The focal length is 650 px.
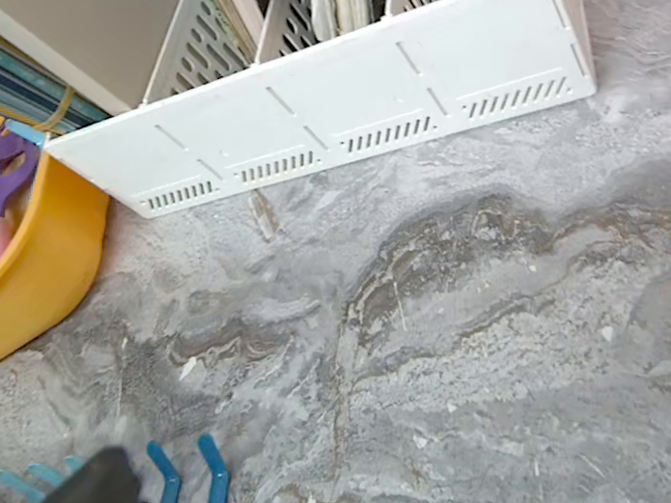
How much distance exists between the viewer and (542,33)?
0.297 metres

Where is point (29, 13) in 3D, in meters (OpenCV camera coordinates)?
(-0.159, -0.121, 0.363)

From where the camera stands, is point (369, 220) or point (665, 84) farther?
point (369, 220)

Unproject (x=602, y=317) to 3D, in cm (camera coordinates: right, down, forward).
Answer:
(12.1, 2.8, 28.6)

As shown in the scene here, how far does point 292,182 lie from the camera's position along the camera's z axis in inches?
17.34

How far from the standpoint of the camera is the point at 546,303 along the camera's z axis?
1.000 feet

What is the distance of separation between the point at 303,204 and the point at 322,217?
21mm

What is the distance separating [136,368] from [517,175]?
0.859ft

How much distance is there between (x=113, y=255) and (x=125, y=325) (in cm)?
6.4

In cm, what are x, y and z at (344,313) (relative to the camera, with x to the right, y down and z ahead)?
(0.8, 2.9, 37.3)

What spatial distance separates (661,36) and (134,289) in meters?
0.374

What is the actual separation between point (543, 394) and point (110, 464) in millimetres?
225

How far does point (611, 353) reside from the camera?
278 millimetres

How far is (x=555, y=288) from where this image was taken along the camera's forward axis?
305 millimetres

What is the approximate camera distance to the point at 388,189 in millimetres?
390

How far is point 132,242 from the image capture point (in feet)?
1.677

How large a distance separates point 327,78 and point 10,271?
0.232 m

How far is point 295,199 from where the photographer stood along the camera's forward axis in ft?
1.416

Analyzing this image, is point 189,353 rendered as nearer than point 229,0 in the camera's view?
No

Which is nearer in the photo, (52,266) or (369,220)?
(369,220)

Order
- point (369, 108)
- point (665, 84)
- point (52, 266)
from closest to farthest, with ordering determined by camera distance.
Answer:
point (665, 84)
point (369, 108)
point (52, 266)

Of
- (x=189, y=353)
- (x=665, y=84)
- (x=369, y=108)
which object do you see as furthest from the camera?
(x=189, y=353)

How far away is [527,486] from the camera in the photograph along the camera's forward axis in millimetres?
280
